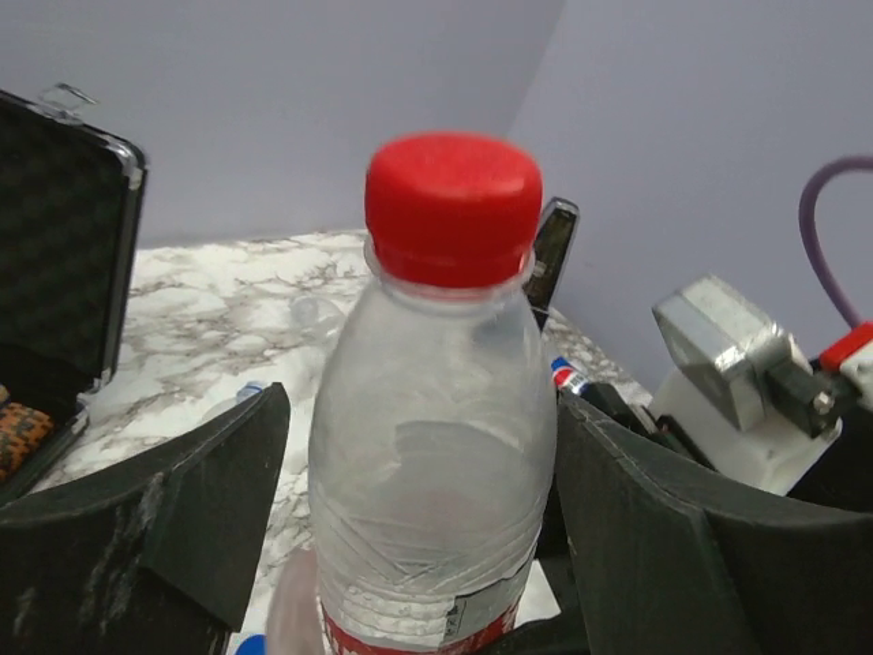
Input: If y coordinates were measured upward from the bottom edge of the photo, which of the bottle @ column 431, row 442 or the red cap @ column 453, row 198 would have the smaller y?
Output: The bottle.
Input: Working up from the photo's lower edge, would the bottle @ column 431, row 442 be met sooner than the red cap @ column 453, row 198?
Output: Yes.
